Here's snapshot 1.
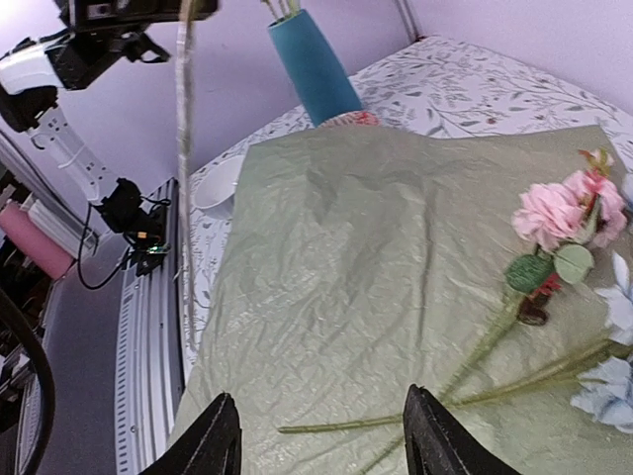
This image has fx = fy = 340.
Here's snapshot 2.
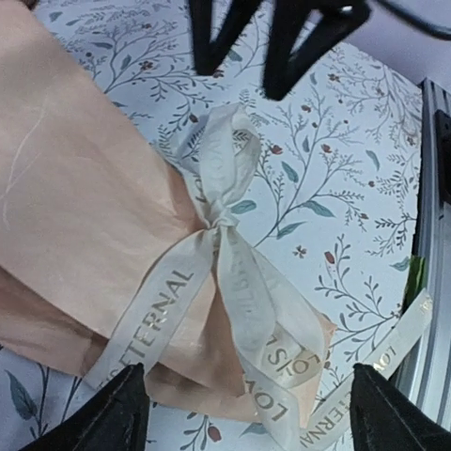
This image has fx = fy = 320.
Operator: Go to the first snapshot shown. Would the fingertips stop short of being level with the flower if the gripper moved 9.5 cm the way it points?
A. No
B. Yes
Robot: B.
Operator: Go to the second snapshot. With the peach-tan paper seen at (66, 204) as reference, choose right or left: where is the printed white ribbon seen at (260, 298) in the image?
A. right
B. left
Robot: A.
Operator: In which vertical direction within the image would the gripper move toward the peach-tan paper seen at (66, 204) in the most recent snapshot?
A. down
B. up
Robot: B.
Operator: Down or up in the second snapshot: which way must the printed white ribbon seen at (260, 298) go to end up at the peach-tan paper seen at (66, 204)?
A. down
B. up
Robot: B.
